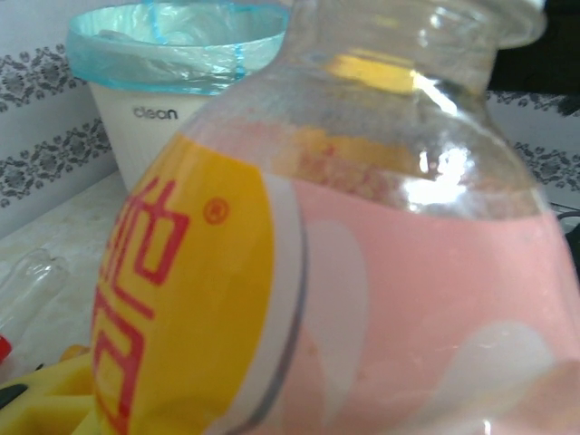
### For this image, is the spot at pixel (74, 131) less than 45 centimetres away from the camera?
nope

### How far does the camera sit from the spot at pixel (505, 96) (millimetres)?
619 millimetres

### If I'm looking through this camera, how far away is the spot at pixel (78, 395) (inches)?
2.6 inches

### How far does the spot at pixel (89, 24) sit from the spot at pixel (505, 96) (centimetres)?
65.9 centimetres

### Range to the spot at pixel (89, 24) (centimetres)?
44.7 centimetres

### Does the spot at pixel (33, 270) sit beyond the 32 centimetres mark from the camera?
yep

